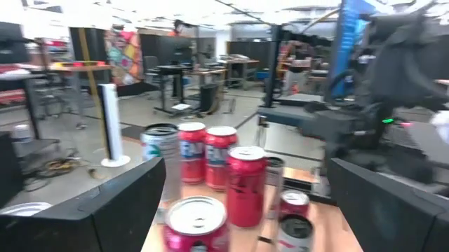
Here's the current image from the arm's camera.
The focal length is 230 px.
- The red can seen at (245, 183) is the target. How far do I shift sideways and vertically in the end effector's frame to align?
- Shift 0.016 meters to the right and 0.135 meters down.
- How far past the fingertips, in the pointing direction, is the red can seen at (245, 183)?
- It's 0.189 meters.
